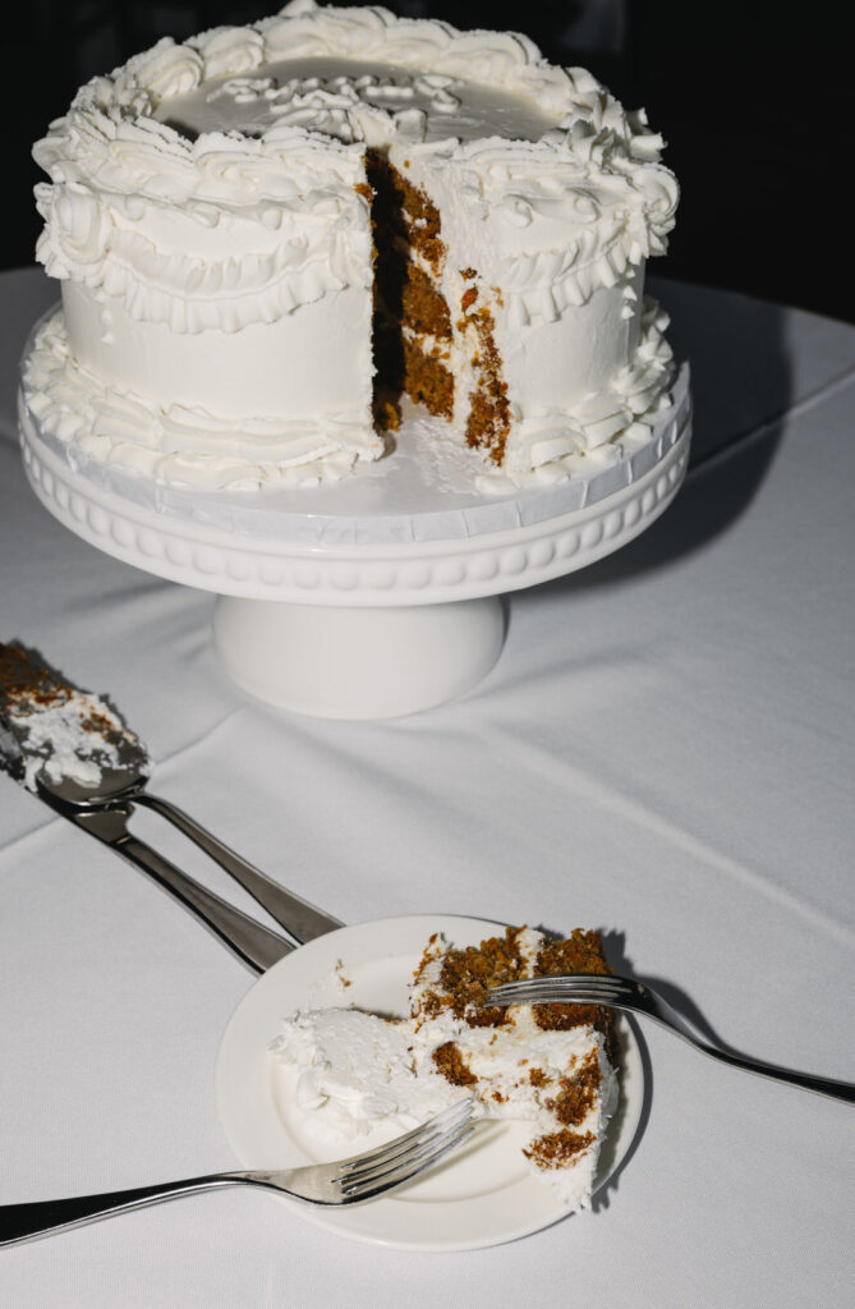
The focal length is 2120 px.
**Question:** Which of these is closer to the viewer: the small white dessert plate near <455, 1186> or the white cake stand near <366, 556>?
**Answer:** small white dessert plate

**Question:** So how far away from us is the spot at <145, 93> in this picture? Report lengths in centimetres.
**Answer:** 108.2

**Question:** how far between the white cake stand near <366, 556> and the small white dessert plate near <455, 1186>
Report lengths in centimetres.
**Answer:** 28.4

**Question:** Tell me how far into the scene the spot at <129, 320> sits, measured from the camera. Report lengths in centimetres.
**Answer:** 98.6

**Question:** At what distance from the camera does the spot at <831, 790> appear? Report lengths in centimetres.
**Answer:** 102.1

**Question:** The spot at <230, 1073> — depth? Report lengths in centimetres.
**Answer:** 83.8

